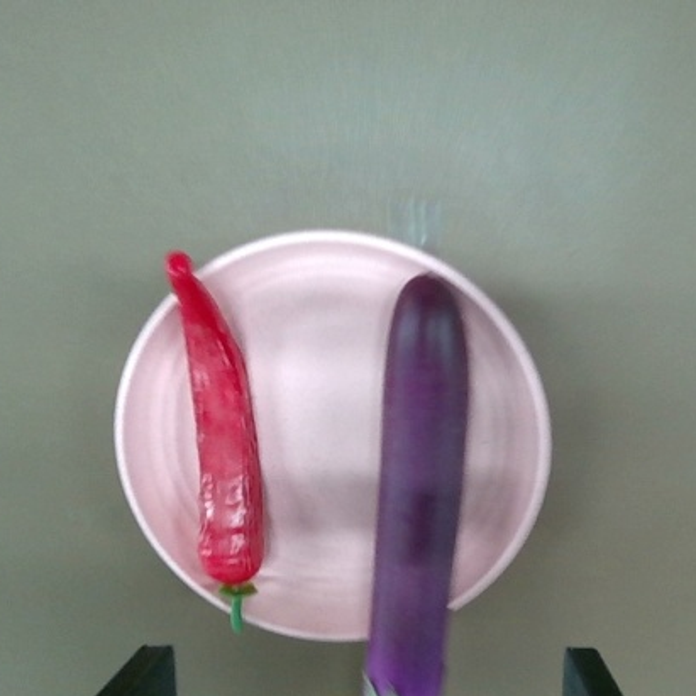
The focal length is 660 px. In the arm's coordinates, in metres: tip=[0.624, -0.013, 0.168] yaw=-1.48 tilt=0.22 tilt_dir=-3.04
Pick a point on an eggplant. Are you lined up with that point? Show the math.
Eggplant: pixel (417, 490)
Spot straight below the gripper: (388, 462)
Gap right in the image: about 0.013 m
Gap up in the image: about -0.011 m
Image right, in the arm's axes = (cos(yaw), sin(yaw)) = (cos(-1.48), sin(-1.48)) = (0.091, -0.996)
Image up, in the arm's axes = (-sin(yaw), cos(yaw)) = (0.996, 0.091)
Move = gap right * image right + gap up * image up = 0.013 * (0.091, -0.996) + (-0.011) * (0.996, 0.091) = (-0.010, -0.014) m
Target = tip + move = (0.624, -0.013) + (-0.010, -0.014) = (0.614, -0.027) m
Length of the move = sqrt((-0.010)^2 + (-0.014)^2) = 0.017 m
Lined up (within 0.02 m)? 0.017 < 0.02, so yes
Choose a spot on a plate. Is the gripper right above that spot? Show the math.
Plate: pixel (317, 364)
Spot straight below the gripper: (388, 462)
Gap right in the image: about -0.035 m
Gap up in the image: about 0.035 m
Image right, in the arm's axes = (cos(yaw), sin(yaw)) = (cos(-1.48), sin(-1.48)) = (0.091, -0.996)
Image up, in the arm's axes = (-sin(yaw), cos(yaw)) = (0.996, 0.091)
Move = gap right * image right + gap up * image up = -0.035 * (0.091, -0.996) + 0.035 * (0.996, 0.091) = (0.032, 0.038) m
Target = tip + move = (0.624, -0.013) + (0.032, 0.038) = (0.656, 0.025) m
Length of the move = sqrt(0.032^2 + 0.038^2) = 0.050 m
Lined up (within 0.02 m)? 0.050 >= 0.02, so no
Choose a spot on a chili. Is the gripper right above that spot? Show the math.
Chili: pixel (224, 451)
Spot straight below the gripper: (388, 462)
Gap right in the image: about -0.078 m
Gap up in the image: about -0.001 m
Image right, in the arm's axes = (cos(yaw), sin(yaw)) = (cos(-1.48), sin(-1.48)) = (0.091, -0.996)
Image up, in the arm's axes = (-sin(yaw), cos(yaw)) = (0.996, 0.091)
Move = gap right * image right + gap up * image up = -0.078 * (0.091, -0.996) + (-0.001) * (0.996, 0.091) = (-0.008, 0.078) m
Target = tip + move = (0.624, -0.013) + (-0.008, 0.078) = (0.616, 0.065) m
Length of the move = sqrt((-0.008)^2 + 0.078^2) = 0.078 m
Lined up (within 0.02 m)? 0.078 >= 0.02, so no
